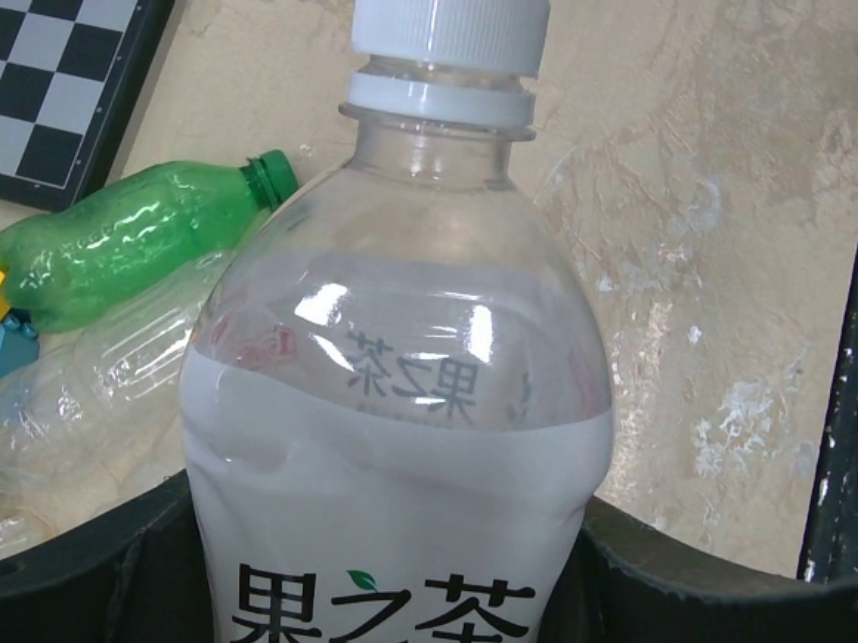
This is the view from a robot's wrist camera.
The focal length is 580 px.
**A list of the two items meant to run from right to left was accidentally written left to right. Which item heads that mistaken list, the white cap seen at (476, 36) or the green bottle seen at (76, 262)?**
the green bottle

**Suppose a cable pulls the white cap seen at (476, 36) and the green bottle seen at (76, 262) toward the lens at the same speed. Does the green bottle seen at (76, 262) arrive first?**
no

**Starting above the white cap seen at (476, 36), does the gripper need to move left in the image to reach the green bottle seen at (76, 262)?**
yes

